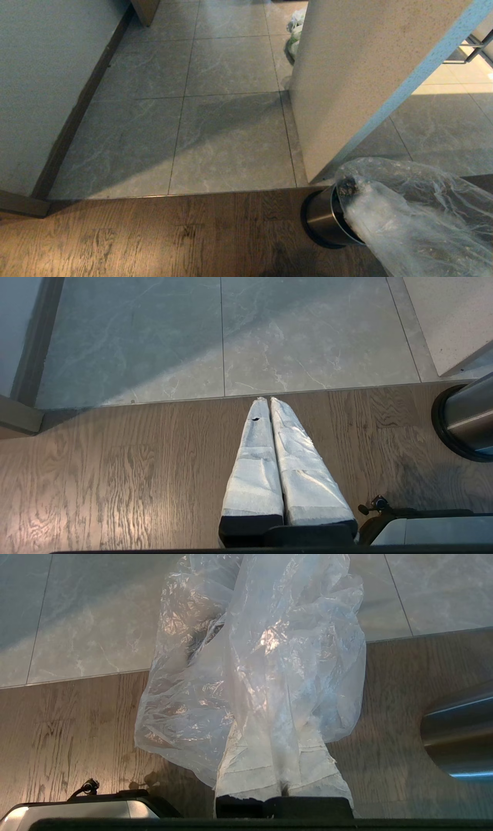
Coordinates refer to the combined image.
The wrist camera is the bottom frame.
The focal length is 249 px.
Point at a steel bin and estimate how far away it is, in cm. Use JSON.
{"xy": [458, 735], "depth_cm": 57.4}
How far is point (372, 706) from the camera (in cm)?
69.9
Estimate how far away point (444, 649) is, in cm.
73.1
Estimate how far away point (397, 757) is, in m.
0.66
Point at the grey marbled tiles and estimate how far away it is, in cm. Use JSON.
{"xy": [85, 619], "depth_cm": 86.1}
